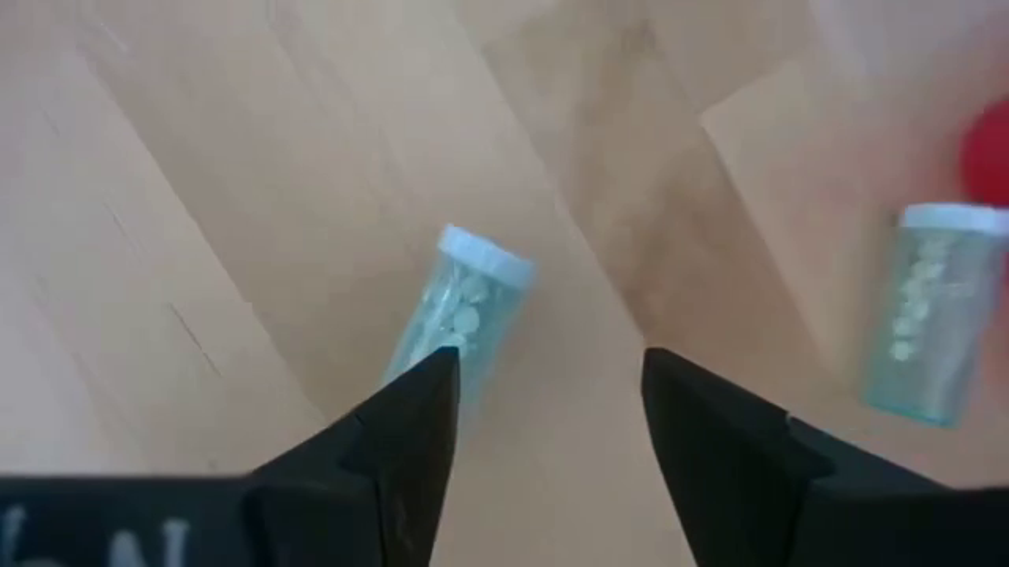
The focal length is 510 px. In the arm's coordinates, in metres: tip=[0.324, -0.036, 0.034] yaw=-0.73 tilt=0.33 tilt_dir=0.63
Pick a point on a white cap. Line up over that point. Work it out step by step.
White cap: pixel (484, 257)
Going straight down, the gripper lands at: (530, 339)
Gap right in the image ≈ -0.014 m
Gap up in the image ≈ 0.023 m
Image right, in the arm's axes = (cos(yaw), sin(yaw)) = (cos(-0.73), sin(-0.73)) = (0.745, -0.667)
Image up, in the arm's axes = (-sin(yaw), cos(yaw)) = (0.667, 0.745)
Move = gap right * image right + gap up * image up = -0.014 * (0.745, -0.667) + 0.023 * (0.667, 0.745) = (0.005, 0.026) m
Goal = tip + move = (0.324, -0.036) + (0.005, 0.026) = (0.329, -0.010) m
Distance to move = sqrt(0.005^2 + 0.026^2) = 0.026 m
Lined up before the move (within 0.02 m)? 0.026 >= 0.02, so no
